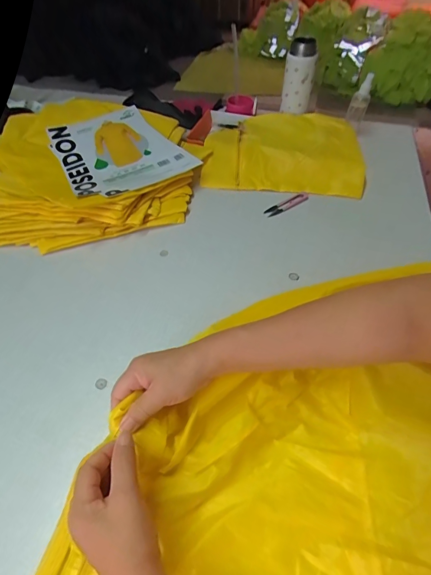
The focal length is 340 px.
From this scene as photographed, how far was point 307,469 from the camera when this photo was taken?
14.69 inches

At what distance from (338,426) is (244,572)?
173 millimetres

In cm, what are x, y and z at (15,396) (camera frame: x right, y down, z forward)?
(-25.3, 13.9, 43.6)

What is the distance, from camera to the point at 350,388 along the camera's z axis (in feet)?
1.332

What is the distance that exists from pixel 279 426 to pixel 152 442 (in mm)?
146

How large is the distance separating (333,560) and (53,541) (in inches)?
10.68

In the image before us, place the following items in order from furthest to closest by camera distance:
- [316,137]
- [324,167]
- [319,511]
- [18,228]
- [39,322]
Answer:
[316,137] > [324,167] > [18,228] > [39,322] > [319,511]

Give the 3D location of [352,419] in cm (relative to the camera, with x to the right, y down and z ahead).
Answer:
(15.8, 15.2, 39.7)

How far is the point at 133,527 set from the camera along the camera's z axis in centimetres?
26.3

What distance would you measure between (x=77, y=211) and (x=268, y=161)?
38.9 cm

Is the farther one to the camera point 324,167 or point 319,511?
point 324,167

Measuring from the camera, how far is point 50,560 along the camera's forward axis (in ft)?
1.074

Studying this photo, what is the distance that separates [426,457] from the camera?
0.362 meters

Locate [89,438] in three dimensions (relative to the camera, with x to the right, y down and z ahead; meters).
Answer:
(-0.145, 0.175, 0.399)

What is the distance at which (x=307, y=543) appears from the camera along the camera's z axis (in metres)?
0.334

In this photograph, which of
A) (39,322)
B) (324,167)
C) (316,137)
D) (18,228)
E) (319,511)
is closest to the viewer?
(319,511)

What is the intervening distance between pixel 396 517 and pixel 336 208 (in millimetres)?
537

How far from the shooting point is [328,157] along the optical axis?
0.680m

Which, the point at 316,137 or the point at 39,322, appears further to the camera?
the point at 316,137

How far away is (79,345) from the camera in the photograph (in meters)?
0.481

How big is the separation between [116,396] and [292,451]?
20.5 centimetres

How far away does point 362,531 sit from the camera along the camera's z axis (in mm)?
339

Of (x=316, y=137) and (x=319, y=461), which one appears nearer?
(x=319, y=461)
